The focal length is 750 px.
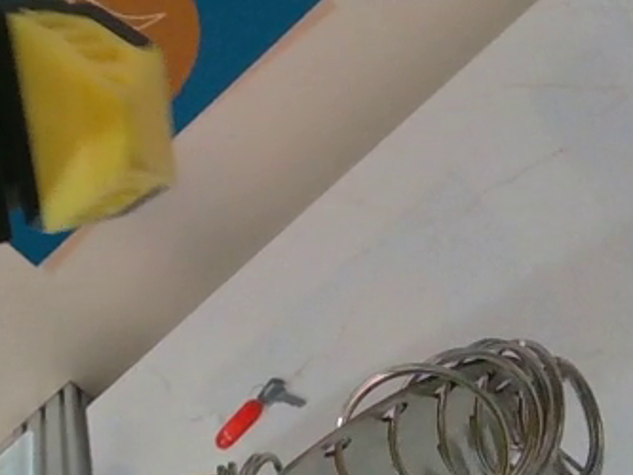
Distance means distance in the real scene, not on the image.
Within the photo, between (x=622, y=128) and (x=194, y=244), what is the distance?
0.43 m

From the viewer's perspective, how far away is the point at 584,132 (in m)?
0.59

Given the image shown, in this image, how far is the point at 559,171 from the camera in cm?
57.2

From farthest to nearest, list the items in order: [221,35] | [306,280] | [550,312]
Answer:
[221,35]
[306,280]
[550,312]

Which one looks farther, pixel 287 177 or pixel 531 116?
pixel 287 177

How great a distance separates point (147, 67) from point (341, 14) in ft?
2.07

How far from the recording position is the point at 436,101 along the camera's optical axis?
2.464ft

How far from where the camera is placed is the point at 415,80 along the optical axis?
0.82 metres

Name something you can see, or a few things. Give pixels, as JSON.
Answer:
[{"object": "small rings", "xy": [485, 430]}]

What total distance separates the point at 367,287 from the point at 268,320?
10.4cm

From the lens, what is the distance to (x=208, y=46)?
28.84 inches

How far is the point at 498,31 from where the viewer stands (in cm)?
83.8

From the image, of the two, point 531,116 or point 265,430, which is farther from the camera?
point 531,116

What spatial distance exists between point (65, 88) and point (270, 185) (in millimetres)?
643

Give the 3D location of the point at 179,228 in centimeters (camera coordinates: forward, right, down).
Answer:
(79.2, -14.7, -0.9)

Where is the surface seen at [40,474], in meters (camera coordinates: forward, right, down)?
(0.723, -0.278, 0.240)

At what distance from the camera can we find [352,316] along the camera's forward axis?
1.973 ft

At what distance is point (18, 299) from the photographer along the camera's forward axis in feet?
2.48
